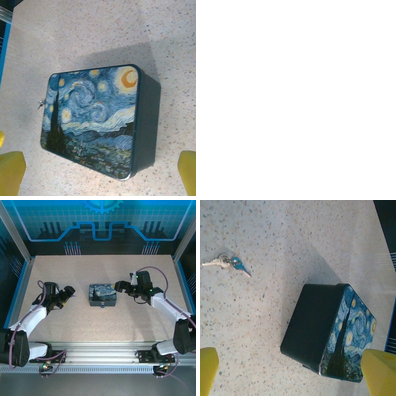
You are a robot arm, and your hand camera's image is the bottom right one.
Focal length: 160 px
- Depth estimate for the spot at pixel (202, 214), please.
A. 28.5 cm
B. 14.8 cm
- B
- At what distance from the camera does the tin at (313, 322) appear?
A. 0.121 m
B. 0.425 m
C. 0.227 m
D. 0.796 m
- C
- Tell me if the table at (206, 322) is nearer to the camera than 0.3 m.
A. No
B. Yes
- B
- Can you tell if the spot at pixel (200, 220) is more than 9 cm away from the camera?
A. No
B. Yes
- B
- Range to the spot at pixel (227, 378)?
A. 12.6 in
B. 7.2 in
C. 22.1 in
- B
